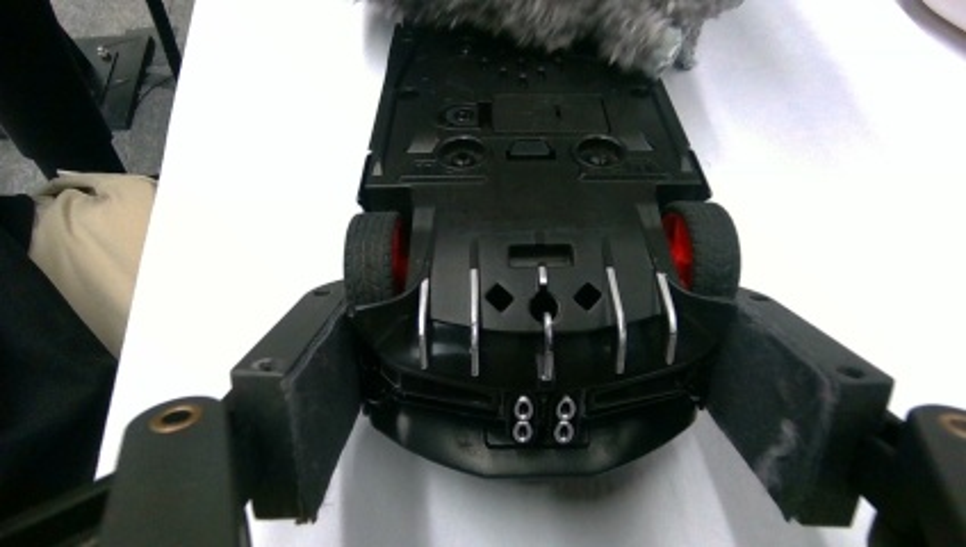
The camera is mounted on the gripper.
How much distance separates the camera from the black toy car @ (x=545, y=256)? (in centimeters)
It's roughly 7.9 cm from the lens.
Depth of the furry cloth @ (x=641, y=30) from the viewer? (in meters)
Roughly 0.111 m from the viewpoint.
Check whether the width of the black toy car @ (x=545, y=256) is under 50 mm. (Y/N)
N
